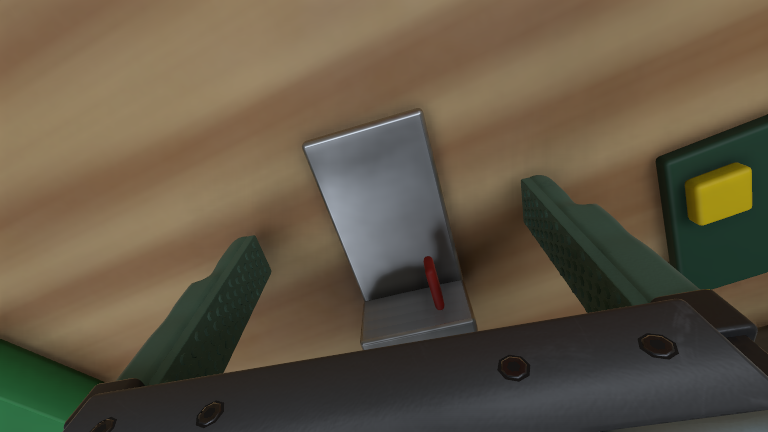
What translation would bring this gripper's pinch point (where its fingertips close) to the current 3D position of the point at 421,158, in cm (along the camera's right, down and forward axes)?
(1.3, -2.8, -0.8)

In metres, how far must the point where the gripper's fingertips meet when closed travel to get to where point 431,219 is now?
0.02

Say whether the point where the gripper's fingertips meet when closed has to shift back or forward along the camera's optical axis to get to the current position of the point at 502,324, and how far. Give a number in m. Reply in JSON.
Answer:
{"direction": "forward", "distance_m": 0.040}

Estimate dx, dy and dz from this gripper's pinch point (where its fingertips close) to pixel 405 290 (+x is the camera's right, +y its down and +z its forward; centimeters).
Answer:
(0.9, 3.1, 2.3)

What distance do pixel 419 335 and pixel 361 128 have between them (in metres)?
0.09

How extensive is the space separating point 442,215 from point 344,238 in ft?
0.15

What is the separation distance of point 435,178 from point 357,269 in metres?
0.06

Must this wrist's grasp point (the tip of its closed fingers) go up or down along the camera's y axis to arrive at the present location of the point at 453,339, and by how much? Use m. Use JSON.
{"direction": "down", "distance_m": 0.016}

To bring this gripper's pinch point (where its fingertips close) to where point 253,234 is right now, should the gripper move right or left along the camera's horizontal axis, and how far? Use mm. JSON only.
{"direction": "left", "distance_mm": 62}

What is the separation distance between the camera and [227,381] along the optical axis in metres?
0.07

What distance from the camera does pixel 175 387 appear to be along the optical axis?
0.225 feet

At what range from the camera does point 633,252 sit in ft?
0.29

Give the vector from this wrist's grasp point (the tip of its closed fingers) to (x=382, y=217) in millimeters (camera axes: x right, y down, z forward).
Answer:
(-2, -4, 5)

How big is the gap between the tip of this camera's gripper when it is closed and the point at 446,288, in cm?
4.2

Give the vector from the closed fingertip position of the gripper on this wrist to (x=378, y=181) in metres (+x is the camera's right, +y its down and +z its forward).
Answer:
(-0.004, -0.019, -0.003)

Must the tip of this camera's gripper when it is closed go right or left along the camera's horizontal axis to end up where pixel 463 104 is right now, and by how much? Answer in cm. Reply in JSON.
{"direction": "right", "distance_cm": 2.9}

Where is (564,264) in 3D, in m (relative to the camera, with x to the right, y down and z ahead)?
(0.056, 0.015, 0.112)

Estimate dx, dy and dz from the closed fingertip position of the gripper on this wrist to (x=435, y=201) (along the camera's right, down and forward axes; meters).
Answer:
(0.020, -0.011, 0.001)

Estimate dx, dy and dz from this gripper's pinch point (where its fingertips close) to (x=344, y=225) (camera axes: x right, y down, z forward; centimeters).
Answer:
(-1.9, -0.1, 0.7)

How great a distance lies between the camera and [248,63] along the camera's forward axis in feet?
0.44
